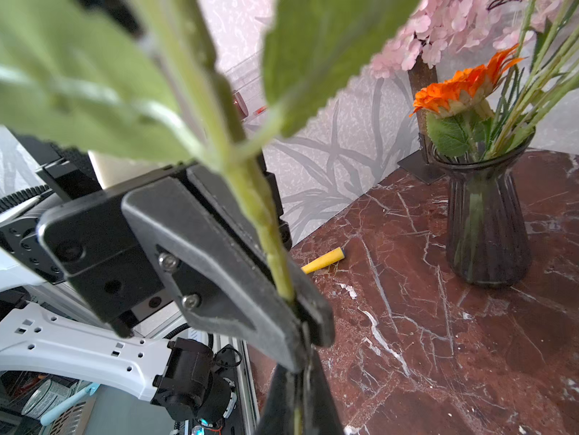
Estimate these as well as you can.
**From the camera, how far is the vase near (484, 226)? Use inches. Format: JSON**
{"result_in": 12.2}

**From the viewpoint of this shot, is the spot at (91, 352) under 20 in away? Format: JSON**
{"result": true}

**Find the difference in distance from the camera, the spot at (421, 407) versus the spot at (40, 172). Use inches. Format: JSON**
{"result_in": 5.6}

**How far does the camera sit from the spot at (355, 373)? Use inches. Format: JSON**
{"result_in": 14.4}

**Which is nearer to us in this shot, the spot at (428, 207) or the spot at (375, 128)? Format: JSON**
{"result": "spot at (428, 207)"}

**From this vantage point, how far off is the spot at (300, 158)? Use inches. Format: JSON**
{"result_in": 25.5}

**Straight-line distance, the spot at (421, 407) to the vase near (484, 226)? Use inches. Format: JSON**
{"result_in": 9.0}

